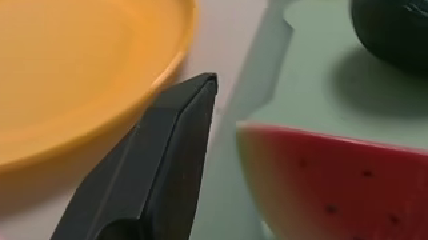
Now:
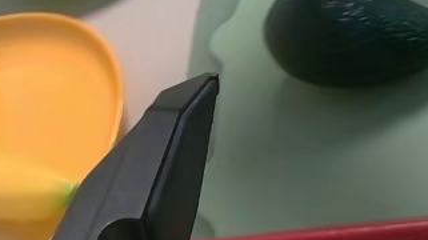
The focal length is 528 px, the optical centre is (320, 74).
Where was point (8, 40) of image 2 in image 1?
out of view
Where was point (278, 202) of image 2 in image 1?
hidden
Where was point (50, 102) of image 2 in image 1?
[120, 22]
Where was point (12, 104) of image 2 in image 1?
[83, 16]
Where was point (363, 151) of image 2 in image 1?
[418, 133]
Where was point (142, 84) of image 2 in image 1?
[211, 30]
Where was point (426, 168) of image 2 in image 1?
out of view
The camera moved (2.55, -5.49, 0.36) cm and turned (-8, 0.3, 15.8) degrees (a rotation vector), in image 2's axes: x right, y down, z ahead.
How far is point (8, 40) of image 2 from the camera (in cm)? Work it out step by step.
Match in image 1: out of view, so can't triangulate
Estimated depth ~ 32.7 cm
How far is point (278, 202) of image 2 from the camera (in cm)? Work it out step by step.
Match in image 1: hidden, so can't triangulate
Estimated depth ~ 23.5 cm
